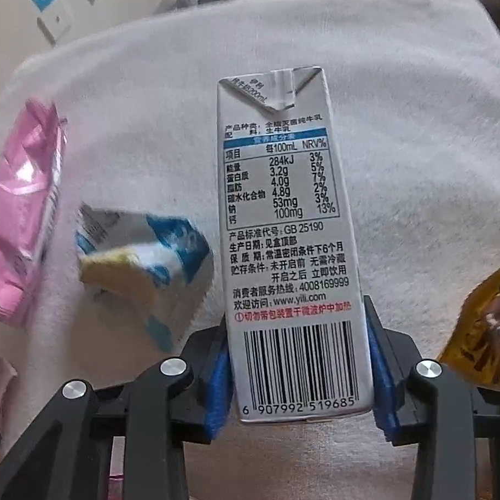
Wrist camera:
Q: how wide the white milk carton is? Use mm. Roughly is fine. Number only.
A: 36
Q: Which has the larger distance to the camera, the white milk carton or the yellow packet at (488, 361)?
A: yellow packet
